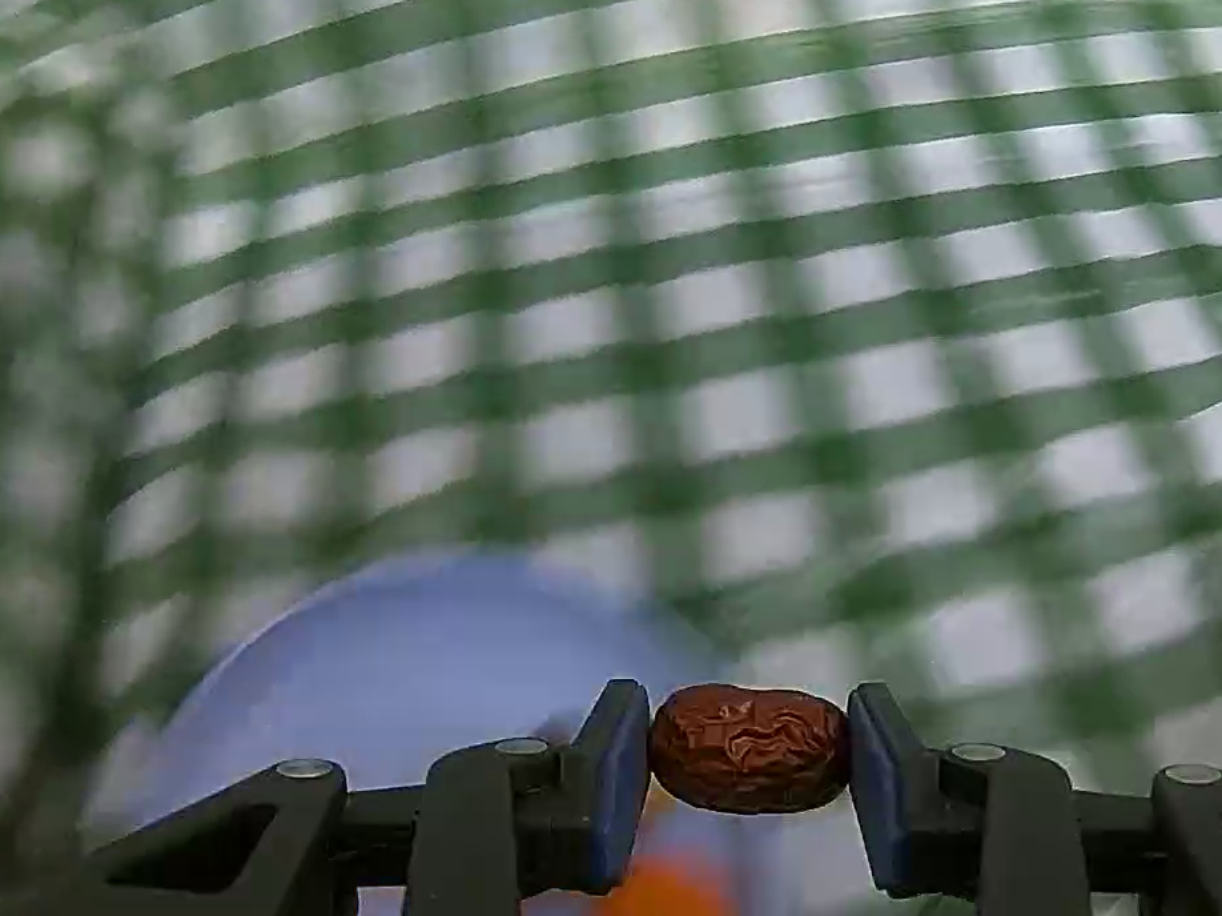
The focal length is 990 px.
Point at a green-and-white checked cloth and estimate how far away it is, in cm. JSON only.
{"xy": [971, 139], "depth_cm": 45.4}
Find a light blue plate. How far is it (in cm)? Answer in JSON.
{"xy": [409, 661], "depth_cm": 30.5}
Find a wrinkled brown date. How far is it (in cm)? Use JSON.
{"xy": [742, 751], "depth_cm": 13.4}
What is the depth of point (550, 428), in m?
0.374
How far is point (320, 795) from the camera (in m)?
0.088
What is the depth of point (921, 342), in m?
0.389
